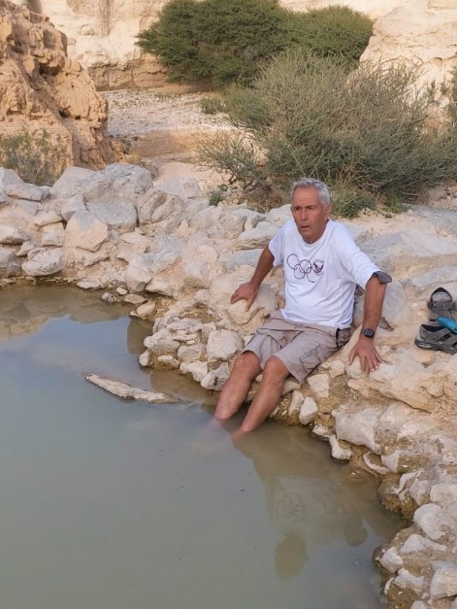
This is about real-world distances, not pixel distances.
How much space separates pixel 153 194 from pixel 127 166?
95 centimetres

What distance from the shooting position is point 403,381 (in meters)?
3.80

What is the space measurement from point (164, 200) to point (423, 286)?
2.95 metres

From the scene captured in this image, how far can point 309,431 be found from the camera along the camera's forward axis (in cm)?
399

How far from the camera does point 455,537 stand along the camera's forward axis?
2931mm

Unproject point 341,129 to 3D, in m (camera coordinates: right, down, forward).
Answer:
(1.01, -1.55, 6.81)

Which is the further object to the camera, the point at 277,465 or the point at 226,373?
the point at 226,373

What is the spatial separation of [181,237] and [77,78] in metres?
4.37

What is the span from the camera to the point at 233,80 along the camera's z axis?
1789 cm

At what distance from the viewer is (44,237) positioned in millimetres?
6399

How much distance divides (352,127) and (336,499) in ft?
13.9

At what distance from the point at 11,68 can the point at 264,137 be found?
10.9 ft

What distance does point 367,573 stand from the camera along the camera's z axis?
301 cm

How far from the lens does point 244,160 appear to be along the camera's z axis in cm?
711

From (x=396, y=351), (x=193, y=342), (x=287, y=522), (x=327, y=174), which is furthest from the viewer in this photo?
(x=327, y=174)

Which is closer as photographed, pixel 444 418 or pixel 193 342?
pixel 444 418

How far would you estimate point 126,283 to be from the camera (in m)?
5.87

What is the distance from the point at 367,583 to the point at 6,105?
7105 mm

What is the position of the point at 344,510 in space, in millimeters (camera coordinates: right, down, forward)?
(541, 956, 3441)

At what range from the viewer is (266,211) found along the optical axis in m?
6.98

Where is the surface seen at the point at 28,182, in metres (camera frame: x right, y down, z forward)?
(-1.98, -1.21, 7.62)

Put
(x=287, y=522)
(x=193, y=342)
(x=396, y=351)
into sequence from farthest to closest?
1. (x=193, y=342)
2. (x=396, y=351)
3. (x=287, y=522)
